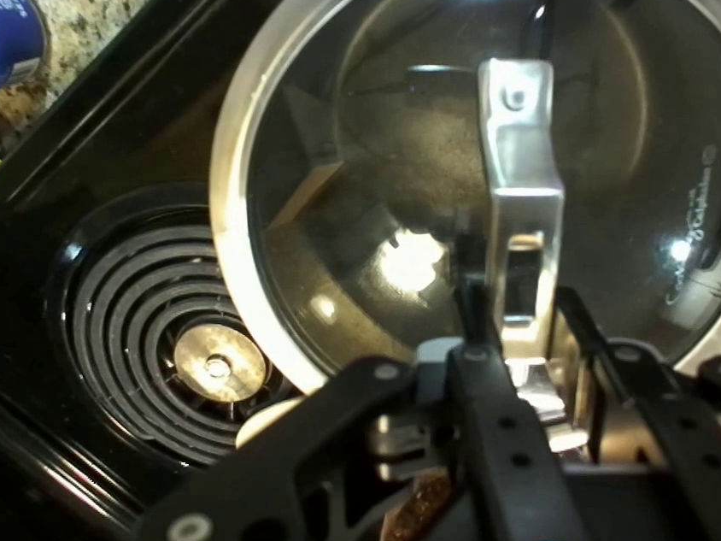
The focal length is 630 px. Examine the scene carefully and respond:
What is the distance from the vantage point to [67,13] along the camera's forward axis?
38.3cm

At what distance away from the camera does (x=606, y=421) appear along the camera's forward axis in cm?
12.9

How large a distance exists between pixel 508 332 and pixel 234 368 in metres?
0.273

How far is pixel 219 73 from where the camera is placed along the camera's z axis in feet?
1.073

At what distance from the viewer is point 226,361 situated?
40.0 cm

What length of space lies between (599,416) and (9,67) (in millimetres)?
367

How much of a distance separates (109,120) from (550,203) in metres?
0.278

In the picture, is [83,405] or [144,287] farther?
[83,405]

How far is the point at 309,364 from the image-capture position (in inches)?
8.29

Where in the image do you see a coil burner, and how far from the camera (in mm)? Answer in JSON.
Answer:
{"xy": [151, 328], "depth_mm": 400}

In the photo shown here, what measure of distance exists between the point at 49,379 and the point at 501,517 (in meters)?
0.441

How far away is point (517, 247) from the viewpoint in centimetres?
15.3

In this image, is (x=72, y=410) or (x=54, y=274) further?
(x=72, y=410)

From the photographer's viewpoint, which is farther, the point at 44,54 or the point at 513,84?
the point at 44,54

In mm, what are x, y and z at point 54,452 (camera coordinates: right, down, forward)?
(-220, 132, 470)

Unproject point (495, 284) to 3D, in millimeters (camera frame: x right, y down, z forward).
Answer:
(35, 3, 158)

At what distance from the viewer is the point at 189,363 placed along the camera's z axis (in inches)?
16.05

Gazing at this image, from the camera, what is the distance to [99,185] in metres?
0.369
